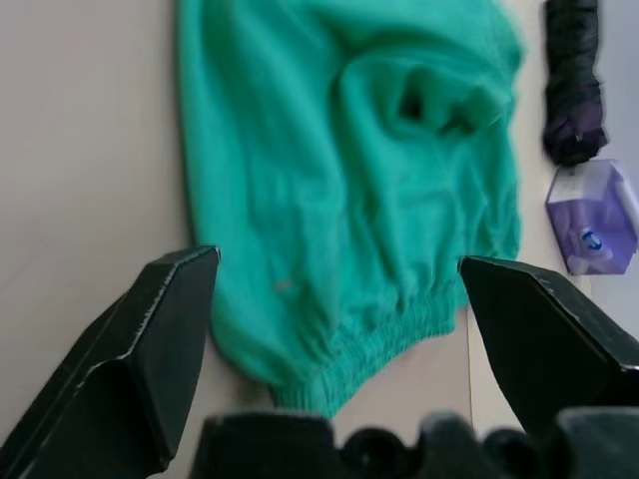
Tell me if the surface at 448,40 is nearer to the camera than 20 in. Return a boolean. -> True
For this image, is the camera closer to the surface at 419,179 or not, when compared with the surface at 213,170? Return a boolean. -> False
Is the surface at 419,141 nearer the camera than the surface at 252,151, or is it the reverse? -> The surface at 252,151
